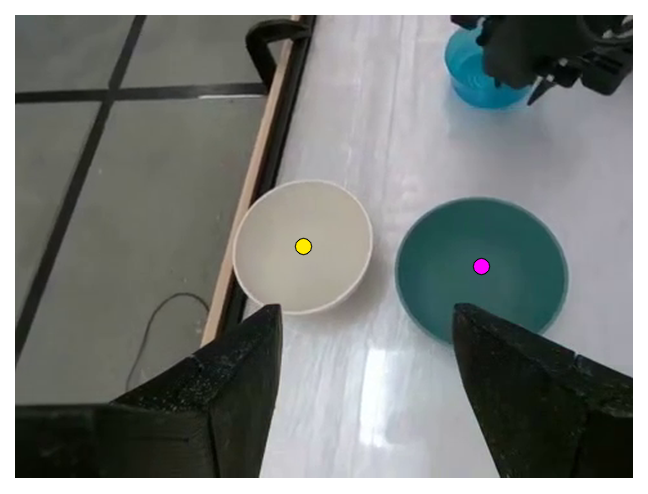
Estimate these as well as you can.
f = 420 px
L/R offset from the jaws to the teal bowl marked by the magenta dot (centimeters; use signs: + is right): +15.3
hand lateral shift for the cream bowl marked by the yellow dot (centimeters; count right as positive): -4.2
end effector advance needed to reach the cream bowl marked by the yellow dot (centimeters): 37.0
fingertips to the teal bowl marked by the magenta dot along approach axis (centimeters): 32.1
